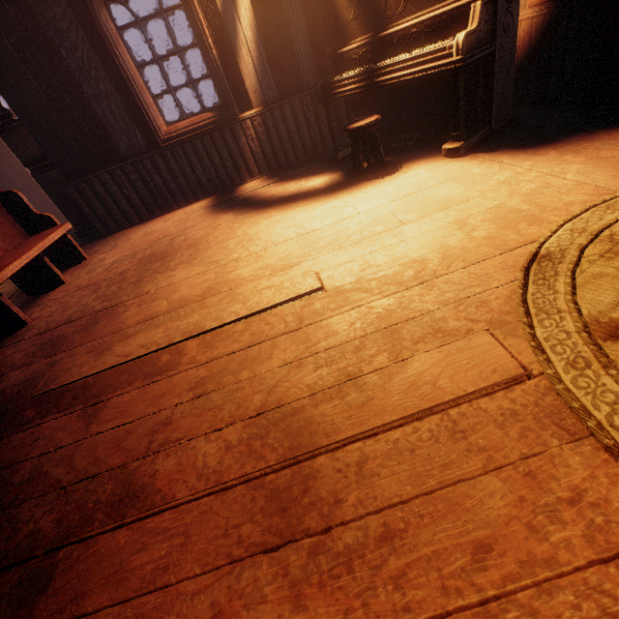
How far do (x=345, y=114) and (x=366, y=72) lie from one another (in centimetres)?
136

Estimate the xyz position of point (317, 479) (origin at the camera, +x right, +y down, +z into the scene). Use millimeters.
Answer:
(28, 588, 1072)

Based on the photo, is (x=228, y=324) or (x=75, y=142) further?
(x=75, y=142)

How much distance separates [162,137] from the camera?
4.32m

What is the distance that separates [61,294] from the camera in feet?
11.2

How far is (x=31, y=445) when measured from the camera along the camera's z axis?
5.41ft

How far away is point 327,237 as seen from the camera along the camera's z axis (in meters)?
2.52

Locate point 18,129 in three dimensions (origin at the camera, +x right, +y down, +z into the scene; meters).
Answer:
(-3.81, -2.37, 4.06)

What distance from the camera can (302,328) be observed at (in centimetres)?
173

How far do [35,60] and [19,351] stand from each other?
3.64m

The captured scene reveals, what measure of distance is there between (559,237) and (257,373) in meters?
1.74

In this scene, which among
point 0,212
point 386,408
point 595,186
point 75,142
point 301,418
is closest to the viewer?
point 386,408

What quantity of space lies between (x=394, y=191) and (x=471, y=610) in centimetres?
279

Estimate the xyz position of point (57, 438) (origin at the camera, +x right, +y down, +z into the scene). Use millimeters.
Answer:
(-1324, 679, 1627)

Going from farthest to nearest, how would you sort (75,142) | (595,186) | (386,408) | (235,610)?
(75,142), (595,186), (386,408), (235,610)

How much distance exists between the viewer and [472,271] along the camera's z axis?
1.67 meters

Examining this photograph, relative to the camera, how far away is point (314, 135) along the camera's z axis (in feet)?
15.4

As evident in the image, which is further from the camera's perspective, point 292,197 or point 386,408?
point 292,197

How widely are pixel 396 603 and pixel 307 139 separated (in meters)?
5.16

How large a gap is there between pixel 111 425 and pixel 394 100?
4247 mm

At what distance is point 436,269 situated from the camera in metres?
1.77

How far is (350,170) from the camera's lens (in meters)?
3.75

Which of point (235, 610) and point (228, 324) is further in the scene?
point (228, 324)
